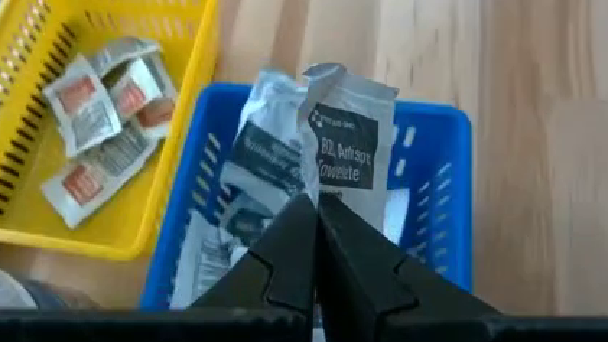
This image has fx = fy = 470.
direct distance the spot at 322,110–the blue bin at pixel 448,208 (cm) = 9
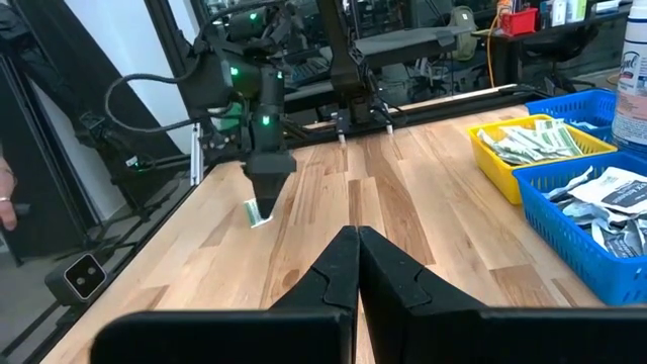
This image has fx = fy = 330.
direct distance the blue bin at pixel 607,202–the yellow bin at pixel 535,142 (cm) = 16
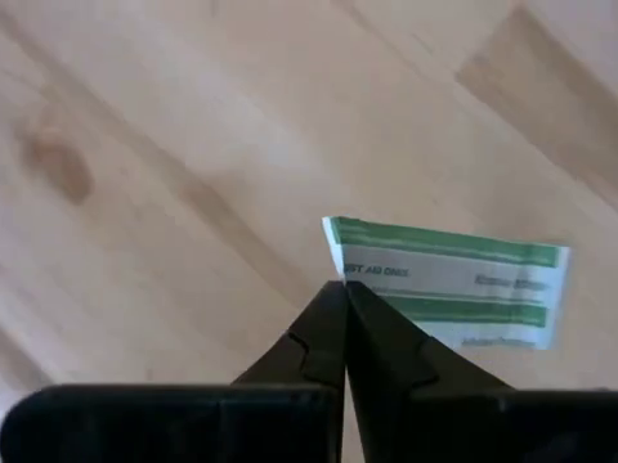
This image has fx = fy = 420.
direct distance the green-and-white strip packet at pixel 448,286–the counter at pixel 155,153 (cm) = 11
